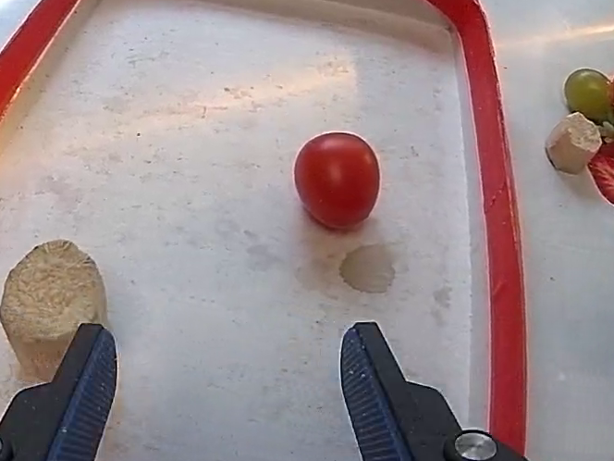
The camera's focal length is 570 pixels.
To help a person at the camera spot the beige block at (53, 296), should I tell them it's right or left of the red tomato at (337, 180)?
left
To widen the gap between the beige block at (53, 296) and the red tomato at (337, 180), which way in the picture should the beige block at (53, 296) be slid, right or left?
left
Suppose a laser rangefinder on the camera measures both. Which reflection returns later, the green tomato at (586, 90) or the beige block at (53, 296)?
the green tomato
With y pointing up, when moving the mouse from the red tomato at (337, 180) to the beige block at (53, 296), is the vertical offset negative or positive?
negative
